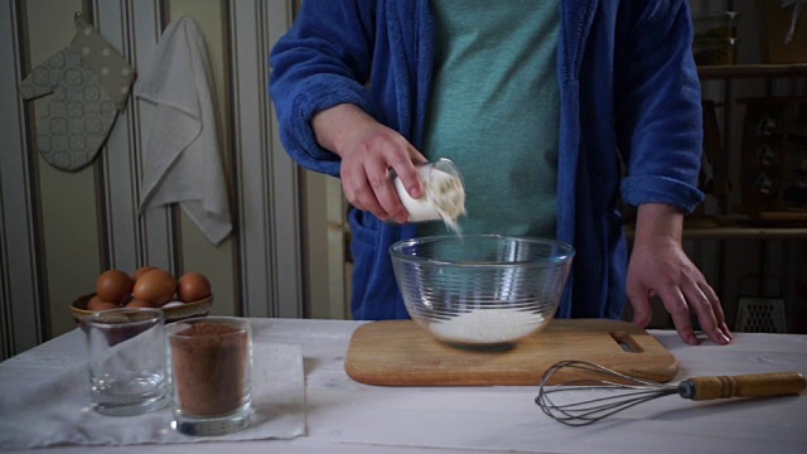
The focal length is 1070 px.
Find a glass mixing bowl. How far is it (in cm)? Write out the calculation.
Position in the image: (482, 285)
Endpoints: (399, 285), (564, 286)
Apparent size = √((564 − 399)² + (286 − 285)²) = 165 px
Physical size ≈ 16.7 cm
Distance from the camera = focal length × physical size / apparent size = 1070 × 16.7 / 165 = 108.3 cm
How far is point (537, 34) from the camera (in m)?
1.342
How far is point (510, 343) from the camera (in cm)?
109.8
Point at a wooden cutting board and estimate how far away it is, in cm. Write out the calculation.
Position in the image: (503, 367)
Endpoints: (344, 362), (667, 352)
Apparent size = √((667 − 344)² + (362 − 352)²) = 323 px
Physical size ≈ 32.5 cm
Distance from the camera = focal length × physical size / apparent size = 1070 × 32.5 / 323 = 107.7 cm
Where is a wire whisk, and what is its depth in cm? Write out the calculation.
Position in the image: (646, 391)
Endpoints: (535, 399), (805, 384)
Apparent size = √((805 − 535)² + (399 − 384)²) = 270 px
Physical size ≈ 24.7 cm
Distance from the camera = focal length × physical size / apparent size = 1070 × 24.7 / 270 = 97.9 cm
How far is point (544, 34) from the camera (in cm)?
134.3
